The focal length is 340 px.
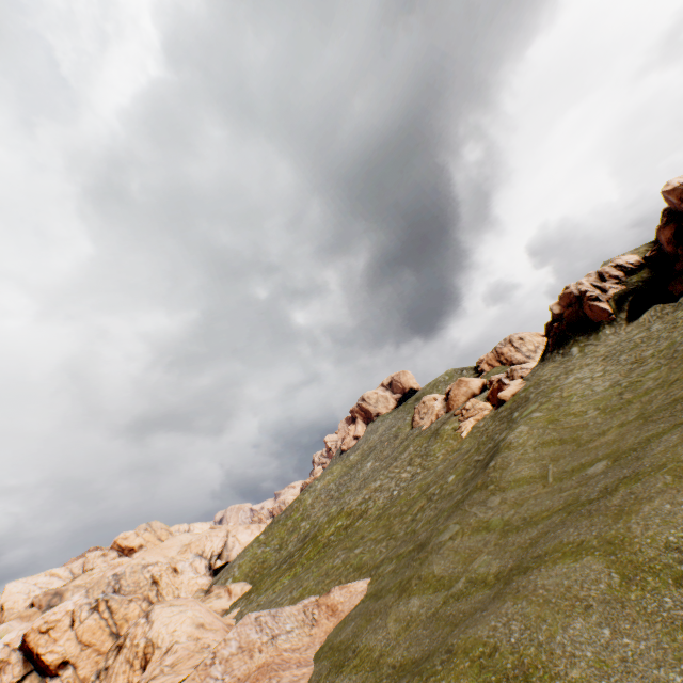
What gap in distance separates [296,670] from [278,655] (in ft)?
5.96

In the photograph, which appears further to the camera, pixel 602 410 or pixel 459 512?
pixel 602 410

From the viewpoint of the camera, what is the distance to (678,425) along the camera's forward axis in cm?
996

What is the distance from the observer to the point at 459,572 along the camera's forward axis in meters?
11.2

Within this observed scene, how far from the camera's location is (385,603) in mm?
12766

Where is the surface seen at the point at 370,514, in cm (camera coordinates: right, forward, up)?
(374, 4347, -2207)

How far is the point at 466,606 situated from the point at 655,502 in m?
4.99

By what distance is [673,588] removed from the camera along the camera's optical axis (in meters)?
5.00

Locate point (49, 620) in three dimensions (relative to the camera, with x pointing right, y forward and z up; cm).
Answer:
(-4754, 5562, -4546)

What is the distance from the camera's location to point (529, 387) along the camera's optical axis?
30.5m

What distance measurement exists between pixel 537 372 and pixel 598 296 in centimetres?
880

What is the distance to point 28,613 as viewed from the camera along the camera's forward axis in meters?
63.8

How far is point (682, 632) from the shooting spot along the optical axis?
4.38 m

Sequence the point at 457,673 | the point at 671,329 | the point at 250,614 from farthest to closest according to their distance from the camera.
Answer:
the point at 671,329, the point at 250,614, the point at 457,673

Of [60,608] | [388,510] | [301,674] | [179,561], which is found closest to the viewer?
[301,674]

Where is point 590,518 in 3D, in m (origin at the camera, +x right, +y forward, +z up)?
(5.84, 8.00, -4.14)

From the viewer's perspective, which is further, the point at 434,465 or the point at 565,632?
the point at 434,465

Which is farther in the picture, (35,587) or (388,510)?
(35,587)

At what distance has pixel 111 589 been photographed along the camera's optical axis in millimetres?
60719

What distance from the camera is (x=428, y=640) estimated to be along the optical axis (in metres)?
8.44

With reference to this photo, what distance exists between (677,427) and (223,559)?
91405 mm

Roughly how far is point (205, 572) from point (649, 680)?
9019cm

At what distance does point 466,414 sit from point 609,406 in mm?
40093
